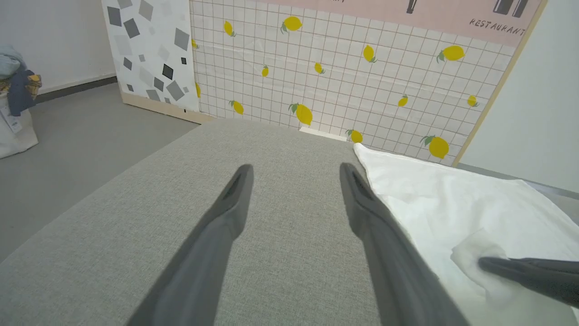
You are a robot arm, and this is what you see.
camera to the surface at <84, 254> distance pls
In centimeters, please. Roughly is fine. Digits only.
23
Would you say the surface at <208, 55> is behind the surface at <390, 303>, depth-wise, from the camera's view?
Yes.
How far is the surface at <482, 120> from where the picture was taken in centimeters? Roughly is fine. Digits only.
83
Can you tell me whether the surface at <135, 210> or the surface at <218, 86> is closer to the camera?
surface at <135, 210>
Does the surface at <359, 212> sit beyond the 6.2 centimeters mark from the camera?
Yes.
